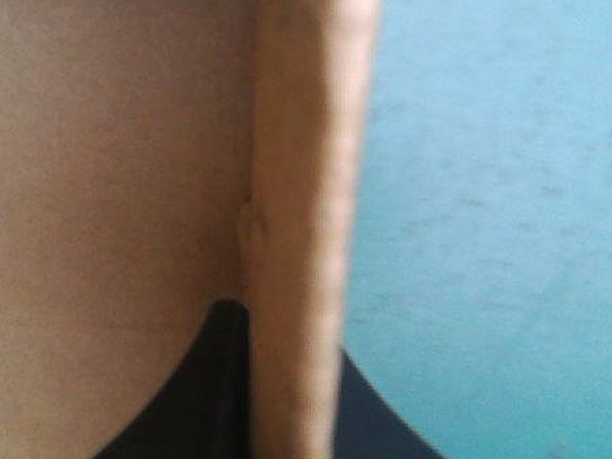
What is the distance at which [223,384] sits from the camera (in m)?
0.09

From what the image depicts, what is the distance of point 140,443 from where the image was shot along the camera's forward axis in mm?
76

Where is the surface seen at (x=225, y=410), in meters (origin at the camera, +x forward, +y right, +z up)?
(0.085, -0.010, -0.022)

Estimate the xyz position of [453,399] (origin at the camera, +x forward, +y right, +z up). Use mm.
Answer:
(176, 36, -42)

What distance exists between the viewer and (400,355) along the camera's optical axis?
0.17 meters

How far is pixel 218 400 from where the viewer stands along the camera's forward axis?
0.09m

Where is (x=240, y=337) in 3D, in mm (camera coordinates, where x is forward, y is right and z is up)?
(105, -10, -16)

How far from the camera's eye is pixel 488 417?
179 mm

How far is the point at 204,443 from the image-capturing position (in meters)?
0.08

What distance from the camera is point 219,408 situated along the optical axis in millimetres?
85

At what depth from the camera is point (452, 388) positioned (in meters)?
0.17

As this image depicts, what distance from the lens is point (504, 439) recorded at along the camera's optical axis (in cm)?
18.2
